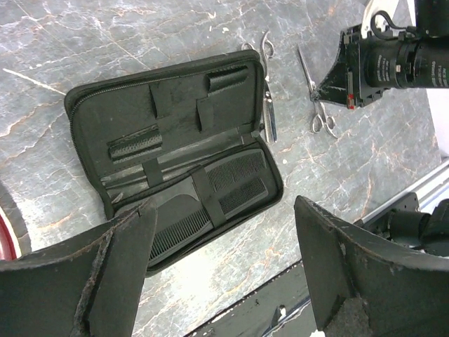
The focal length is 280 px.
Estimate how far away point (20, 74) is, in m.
0.260
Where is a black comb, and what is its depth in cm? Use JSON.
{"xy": [233, 170], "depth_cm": 35.7}
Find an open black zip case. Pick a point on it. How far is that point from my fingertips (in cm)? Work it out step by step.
Where the fingertips would meet: pixel (225, 204), depth ≈ 14.9 cm
Open black zip case: pixel (176, 134), depth ≈ 31.3 cm
Forward = object depth - fingertip depth = 31.3 - 14.9 = 16.4 cm
Right of the fingertips ≈ -5.8 cm
Down from the fingertips ≈ -5.9 cm
Total distance = √(forward² + right² + down²) = √(16.4² + (-5.8)² + (-5.9)²) = 18.4 cm
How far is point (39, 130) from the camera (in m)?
0.265
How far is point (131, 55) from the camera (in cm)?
31.1
